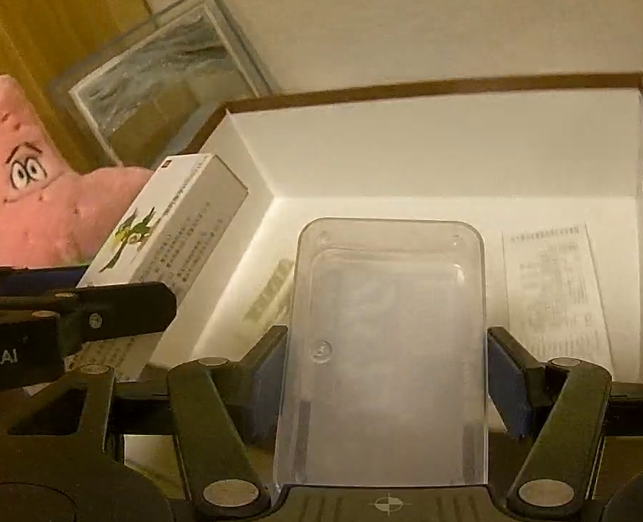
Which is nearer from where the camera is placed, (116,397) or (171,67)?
(116,397)

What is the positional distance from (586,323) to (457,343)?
200 mm

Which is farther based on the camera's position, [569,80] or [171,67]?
[171,67]

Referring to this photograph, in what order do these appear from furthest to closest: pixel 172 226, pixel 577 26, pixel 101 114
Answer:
pixel 101 114
pixel 577 26
pixel 172 226

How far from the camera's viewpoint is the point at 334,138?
435 millimetres

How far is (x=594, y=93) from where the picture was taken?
31.1 centimetres

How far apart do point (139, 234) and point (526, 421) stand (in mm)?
168

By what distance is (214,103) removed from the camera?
0.599m

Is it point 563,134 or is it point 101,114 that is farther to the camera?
point 101,114

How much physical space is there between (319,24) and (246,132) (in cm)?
18.9

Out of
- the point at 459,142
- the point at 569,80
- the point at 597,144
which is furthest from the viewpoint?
the point at 459,142

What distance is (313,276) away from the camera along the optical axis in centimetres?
14.4

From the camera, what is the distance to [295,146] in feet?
1.505

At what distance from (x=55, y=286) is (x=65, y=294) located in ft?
0.185

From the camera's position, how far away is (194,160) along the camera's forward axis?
0.223 m

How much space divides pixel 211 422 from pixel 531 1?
50.6cm

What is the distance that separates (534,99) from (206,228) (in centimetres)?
24.4

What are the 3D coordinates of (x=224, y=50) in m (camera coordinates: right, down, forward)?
(-0.118, -0.242, 0.587)

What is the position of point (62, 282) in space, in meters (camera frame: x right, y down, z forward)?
(-0.112, 0.011, 0.214)

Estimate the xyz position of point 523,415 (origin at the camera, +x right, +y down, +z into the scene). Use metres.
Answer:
(0.038, 0.031, 0.096)

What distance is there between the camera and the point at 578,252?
32.0 cm

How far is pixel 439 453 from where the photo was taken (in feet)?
0.387

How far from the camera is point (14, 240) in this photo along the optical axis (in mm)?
416
